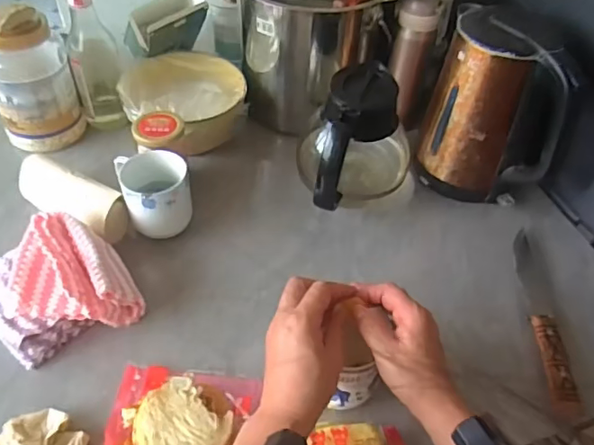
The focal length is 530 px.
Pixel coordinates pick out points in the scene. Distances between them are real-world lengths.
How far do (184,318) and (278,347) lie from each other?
213mm

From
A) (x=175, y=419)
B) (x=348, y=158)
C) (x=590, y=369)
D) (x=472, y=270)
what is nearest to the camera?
(x=175, y=419)

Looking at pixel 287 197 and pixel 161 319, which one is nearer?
pixel 161 319

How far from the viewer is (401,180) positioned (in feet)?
2.42

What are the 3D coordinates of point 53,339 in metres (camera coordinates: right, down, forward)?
(-0.252, 0.121, 0.572)

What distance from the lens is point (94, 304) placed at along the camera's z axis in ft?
1.83

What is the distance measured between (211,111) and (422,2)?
0.32 metres

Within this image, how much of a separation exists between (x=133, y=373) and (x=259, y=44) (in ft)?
1.55

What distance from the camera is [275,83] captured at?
31.64 inches

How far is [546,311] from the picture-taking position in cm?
62.1

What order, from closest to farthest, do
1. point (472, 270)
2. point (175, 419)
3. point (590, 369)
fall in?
point (175, 419)
point (590, 369)
point (472, 270)

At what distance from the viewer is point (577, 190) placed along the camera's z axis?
2.392 feet

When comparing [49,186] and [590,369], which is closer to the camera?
[590,369]

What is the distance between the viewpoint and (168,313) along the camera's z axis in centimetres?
62.7

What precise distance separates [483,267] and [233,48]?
557mm

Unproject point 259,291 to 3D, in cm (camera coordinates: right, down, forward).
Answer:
(-4.4, 8.3, 65.0)

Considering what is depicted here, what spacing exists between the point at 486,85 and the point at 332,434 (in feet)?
1.42

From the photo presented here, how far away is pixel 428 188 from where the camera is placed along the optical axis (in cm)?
76.2

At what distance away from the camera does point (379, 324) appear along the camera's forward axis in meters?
0.47

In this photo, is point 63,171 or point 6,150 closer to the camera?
point 63,171

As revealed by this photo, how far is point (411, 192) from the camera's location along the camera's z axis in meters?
0.76

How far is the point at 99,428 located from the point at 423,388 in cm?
31.8

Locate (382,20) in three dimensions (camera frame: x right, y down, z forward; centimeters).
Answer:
(12.1, -28.5, 73.4)
